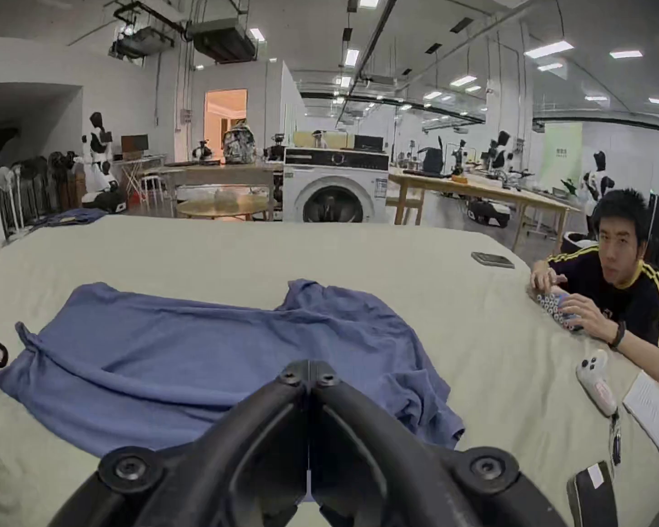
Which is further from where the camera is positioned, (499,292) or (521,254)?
(521,254)

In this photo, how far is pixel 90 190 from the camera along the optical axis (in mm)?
3249

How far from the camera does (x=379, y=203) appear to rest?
1450 mm

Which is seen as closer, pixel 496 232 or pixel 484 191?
pixel 484 191

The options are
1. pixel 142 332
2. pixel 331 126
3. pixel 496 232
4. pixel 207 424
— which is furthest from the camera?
pixel 331 126

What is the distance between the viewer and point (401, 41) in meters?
5.943

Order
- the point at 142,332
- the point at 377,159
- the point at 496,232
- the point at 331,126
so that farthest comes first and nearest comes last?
the point at 331,126 → the point at 496,232 → the point at 377,159 → the point at 142,332

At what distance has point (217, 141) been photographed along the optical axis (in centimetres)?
575.0

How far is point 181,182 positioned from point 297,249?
125.5cm

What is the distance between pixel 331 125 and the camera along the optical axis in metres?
7.453

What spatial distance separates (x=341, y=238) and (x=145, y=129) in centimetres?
633.1

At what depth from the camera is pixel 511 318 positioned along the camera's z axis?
46.0cm

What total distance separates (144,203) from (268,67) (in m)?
4.326

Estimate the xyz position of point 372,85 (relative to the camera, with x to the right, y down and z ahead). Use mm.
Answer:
(1485, -5628, 6907)

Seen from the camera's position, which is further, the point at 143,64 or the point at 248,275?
the point at 143,64

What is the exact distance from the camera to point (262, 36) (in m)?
5.536

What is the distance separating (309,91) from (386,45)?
2.987m

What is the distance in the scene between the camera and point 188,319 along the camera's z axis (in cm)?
38.5

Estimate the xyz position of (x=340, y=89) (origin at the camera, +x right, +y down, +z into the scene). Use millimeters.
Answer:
(430, -5387, 6858)

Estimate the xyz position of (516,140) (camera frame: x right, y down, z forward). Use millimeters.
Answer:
(4692, -2920, 4831)

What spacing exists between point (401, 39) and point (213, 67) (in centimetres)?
576.1

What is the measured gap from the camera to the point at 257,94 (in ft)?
16.955

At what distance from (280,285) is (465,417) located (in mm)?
415
